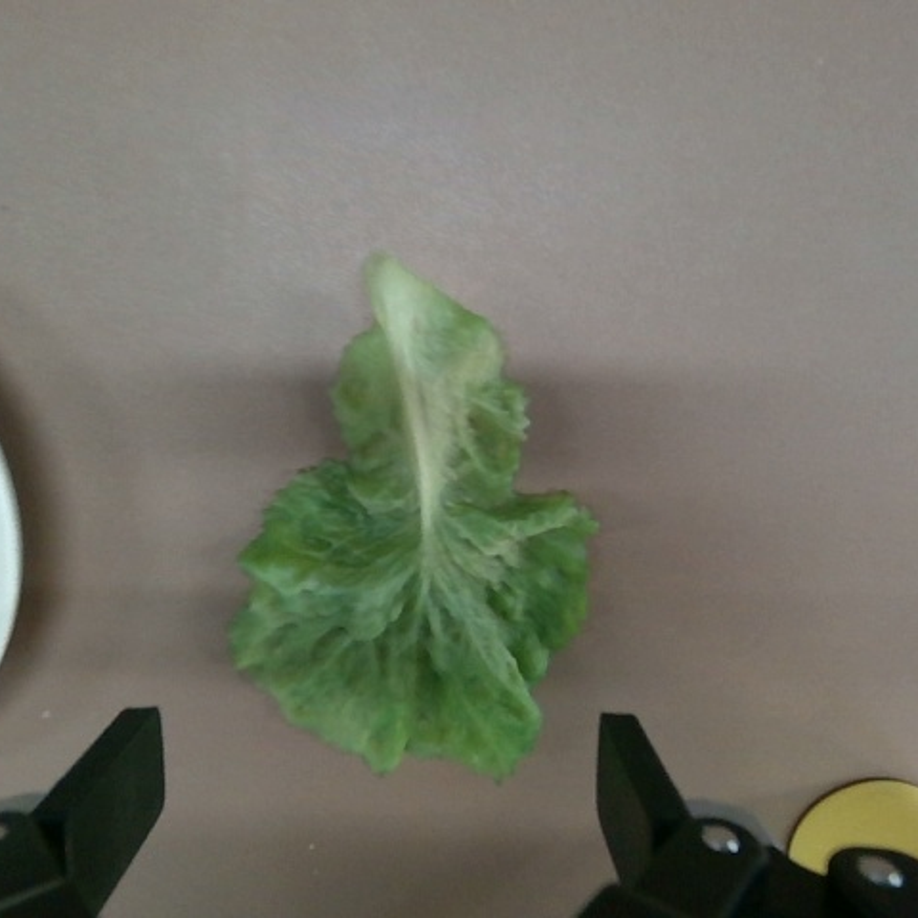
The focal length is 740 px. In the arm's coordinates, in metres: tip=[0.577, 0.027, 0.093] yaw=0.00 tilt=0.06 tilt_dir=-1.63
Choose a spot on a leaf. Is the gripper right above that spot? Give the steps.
Leaf: at (415, 557)
Spot straight below the gripper: (402, 602)
Offset right in the image ≈ 0.004 m
Offset up in the image ≈ 0.015 m
Image right, in the arm's axes = (cos(yaw), sin(yaw)) = (cos(0.00), sin(0.00)) = (1.000, 0.000)
Image up, in the arm's axes = (-sin(yaw), cos(yaw)) = (0.000, 1.000)
Move = offset right × image right + offset up × image up = 0.004 × (1.000, 0.000) + 0.015 × (0.000, 1.000) = (0.004, 0.015) m
New position = tip + move = (0.577, 0.027) + (0.004, 0.015) = (0.581, 0.042) m
Length of the move = √(0.004² + 0.015²) = 0.016 m
Lined up (within 0.02 m)? 0.016 < 0.02, so yes
